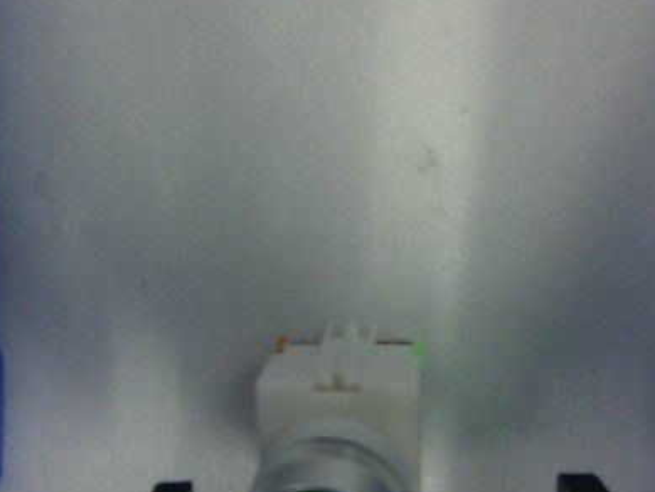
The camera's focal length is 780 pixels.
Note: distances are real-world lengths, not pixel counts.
Euclidean distance point (383, 280) to point (181, 59): 73 mm.
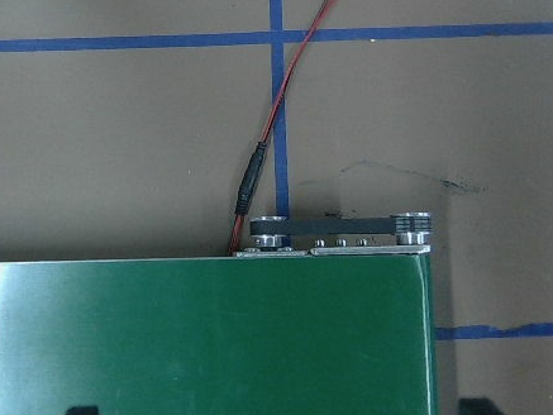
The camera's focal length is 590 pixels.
Euclidean distance point (289, 134) to point (179, 62): 105 mm.
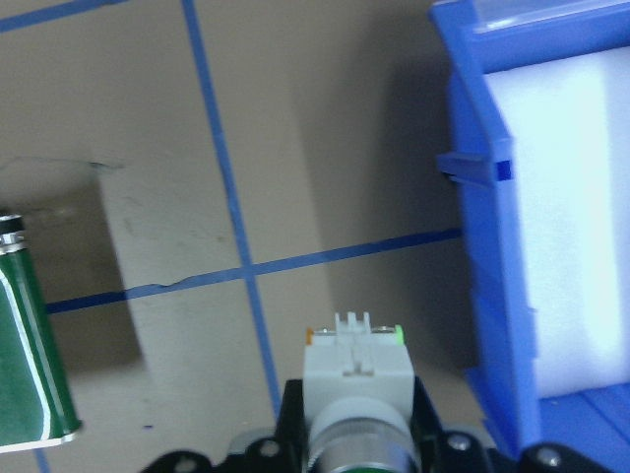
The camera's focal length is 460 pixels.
Euclidean distance the button located at (357, 366) to the brown counter located at (324, 148): 255 mm.
